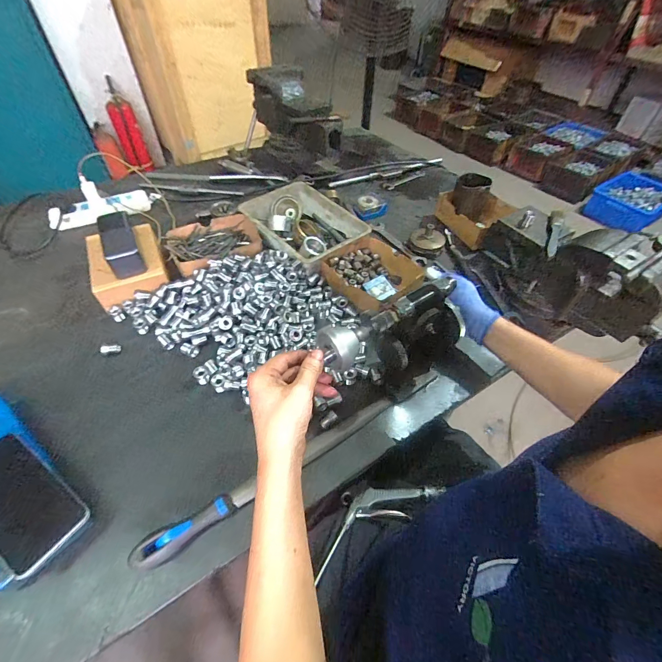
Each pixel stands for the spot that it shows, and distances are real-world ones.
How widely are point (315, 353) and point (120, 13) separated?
212.8 cm

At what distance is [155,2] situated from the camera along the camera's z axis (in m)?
1.46

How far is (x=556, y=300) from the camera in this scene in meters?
0.62

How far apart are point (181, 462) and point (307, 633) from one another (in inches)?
10.88

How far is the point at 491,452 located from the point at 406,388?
0.75 meters

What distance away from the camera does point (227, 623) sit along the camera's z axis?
813mm

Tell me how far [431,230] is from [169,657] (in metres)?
1.05

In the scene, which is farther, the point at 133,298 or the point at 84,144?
the point at 84,144

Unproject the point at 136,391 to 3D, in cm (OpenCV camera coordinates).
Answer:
(-29.7, 9.2, 52.3)

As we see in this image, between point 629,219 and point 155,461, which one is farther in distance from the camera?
point 629,219

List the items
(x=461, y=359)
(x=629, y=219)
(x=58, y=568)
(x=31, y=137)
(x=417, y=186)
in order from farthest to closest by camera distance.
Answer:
(x=629, y=219) → (x=31, y=137) → (x=417, y=186) → (x=461, y=359) → (x=58, y=568)

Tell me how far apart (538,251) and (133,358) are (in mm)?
718

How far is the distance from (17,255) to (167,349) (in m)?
0.44

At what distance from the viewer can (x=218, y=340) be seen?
57.3 centimetres

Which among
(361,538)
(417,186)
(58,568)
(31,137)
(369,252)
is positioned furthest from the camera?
(31,137)

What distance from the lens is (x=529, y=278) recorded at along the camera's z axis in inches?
25.94

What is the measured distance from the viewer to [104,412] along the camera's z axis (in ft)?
1.63

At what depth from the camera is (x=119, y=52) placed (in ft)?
5.66

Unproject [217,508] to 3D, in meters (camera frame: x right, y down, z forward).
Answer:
(-0.132, 0.207, 0.400)

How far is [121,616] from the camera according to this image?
35.6cm

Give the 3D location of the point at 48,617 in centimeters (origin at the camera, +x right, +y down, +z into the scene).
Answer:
(-29.2, 29.6, 35.4)

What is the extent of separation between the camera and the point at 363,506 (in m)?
0.54

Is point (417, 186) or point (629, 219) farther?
point (629, 219)
